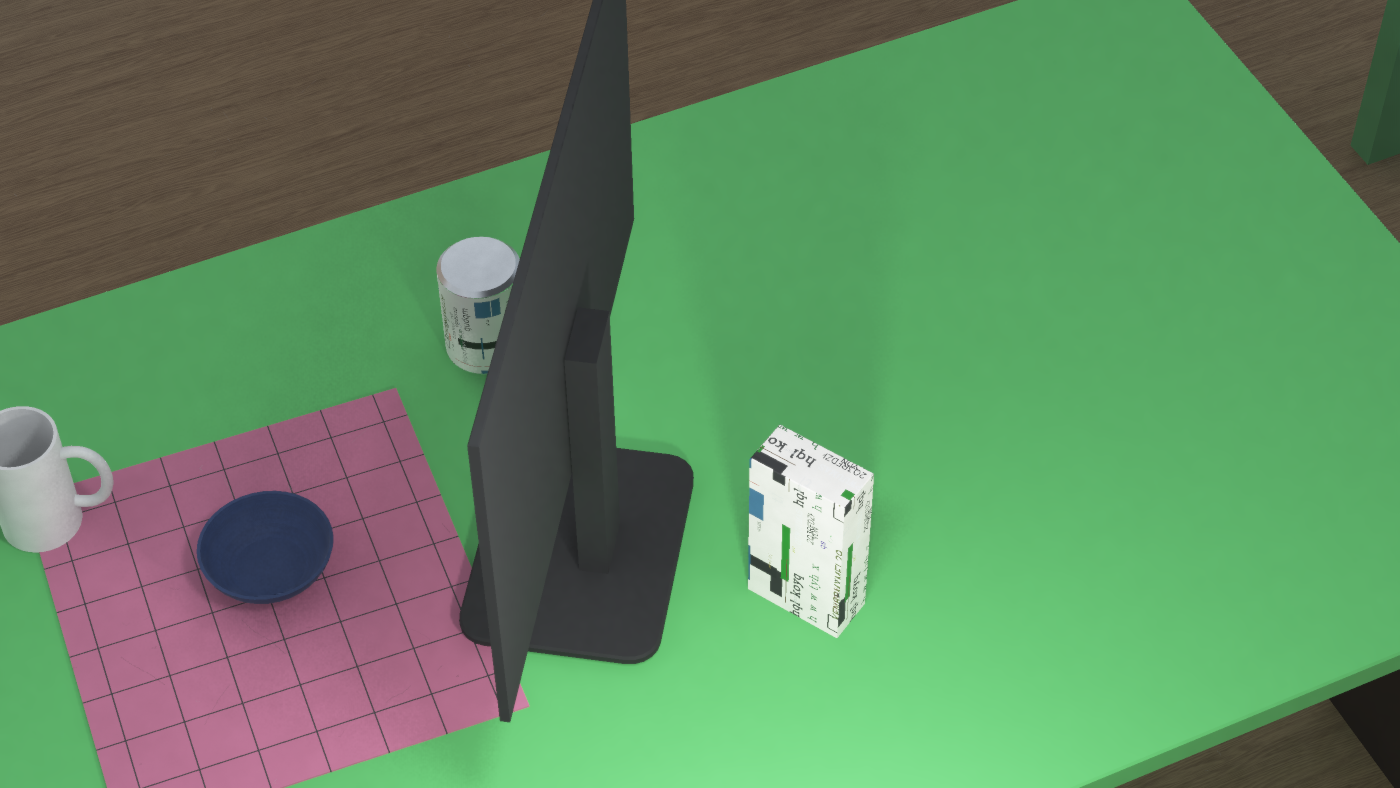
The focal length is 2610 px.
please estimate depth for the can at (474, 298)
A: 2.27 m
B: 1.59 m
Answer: A
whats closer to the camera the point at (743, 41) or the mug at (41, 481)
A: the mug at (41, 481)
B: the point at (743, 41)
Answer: A
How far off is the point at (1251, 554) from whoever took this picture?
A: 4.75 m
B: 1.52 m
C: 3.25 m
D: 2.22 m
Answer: D
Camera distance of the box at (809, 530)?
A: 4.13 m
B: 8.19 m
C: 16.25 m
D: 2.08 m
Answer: D
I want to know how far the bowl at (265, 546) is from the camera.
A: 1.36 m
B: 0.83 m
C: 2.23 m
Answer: C
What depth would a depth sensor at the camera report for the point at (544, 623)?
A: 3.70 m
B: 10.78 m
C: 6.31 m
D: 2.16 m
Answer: D
